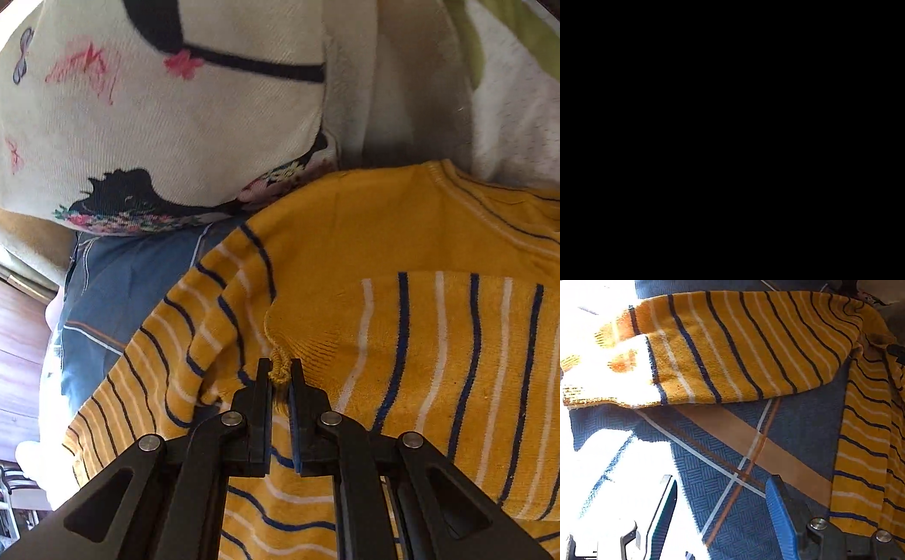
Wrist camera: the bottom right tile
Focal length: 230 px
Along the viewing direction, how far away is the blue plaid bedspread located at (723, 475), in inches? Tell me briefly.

Measured from the camera, the blue plaid bedspread located at (723, 475) is 7 inches away.

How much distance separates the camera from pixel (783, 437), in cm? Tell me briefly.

The estimated depth of pixel (783, 437) from the camera is 20 centimeters.

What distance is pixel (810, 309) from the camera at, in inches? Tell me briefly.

Along the camera's viewing axis, pixel (810, 309) is 11 inches out.

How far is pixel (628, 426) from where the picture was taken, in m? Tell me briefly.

The camera sees pixel (628, 426) at a depth of 0.16 meters.

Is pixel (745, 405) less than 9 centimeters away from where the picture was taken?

nope

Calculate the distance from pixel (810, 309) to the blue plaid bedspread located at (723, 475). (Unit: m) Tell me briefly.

The distance separating pixel (810, 309) and the blue plaid bedspread located at (723, 475) is roughly 0.25 meters.

